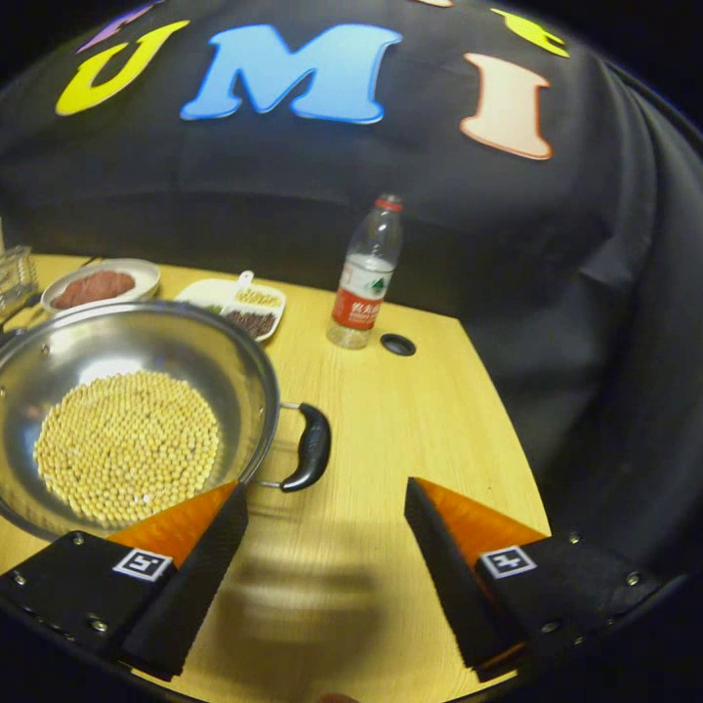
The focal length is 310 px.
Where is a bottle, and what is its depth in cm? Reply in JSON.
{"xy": [374, 247], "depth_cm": 33.2}
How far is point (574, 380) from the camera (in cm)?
51.2
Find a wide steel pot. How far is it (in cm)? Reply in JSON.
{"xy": [148, 335], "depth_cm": 27.5}
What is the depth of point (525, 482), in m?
0.26
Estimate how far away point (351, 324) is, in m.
0.39
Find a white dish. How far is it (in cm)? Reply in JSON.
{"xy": [144, 271], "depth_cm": 46.4}
